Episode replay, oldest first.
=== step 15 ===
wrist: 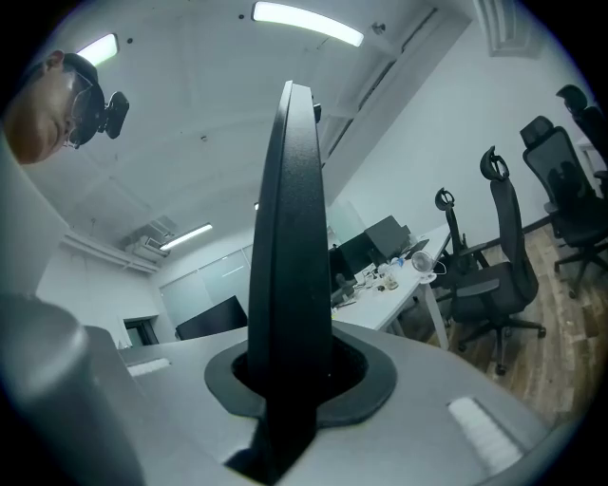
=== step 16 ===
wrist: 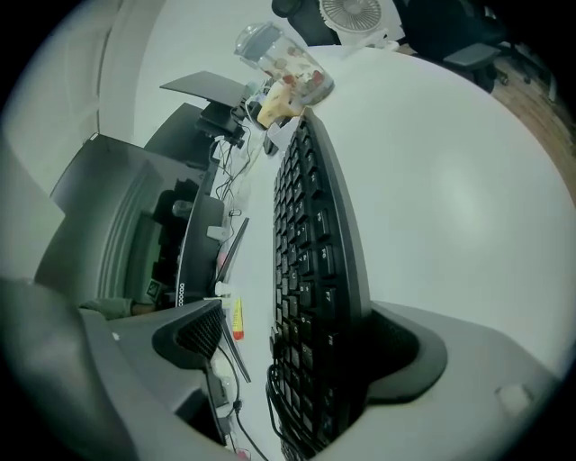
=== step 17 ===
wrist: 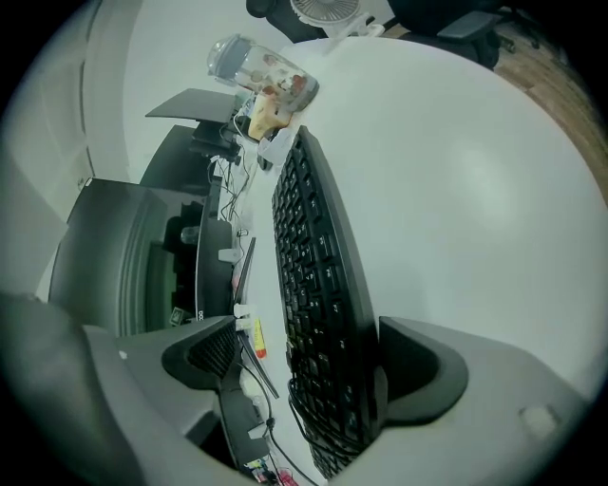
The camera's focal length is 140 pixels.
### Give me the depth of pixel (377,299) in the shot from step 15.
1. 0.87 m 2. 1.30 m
1.

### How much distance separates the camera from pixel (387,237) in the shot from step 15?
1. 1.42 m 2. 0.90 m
1.

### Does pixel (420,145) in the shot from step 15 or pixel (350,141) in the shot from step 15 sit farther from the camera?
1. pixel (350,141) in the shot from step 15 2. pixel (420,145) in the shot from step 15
1.

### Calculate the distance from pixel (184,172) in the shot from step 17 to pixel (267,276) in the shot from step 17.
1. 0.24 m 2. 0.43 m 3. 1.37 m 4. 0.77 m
4.

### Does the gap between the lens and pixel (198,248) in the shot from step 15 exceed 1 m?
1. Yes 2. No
1.

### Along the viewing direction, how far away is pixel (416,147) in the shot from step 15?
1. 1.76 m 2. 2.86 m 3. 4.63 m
1.

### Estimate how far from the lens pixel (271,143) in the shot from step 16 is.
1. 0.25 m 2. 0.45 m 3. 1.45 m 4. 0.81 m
1.

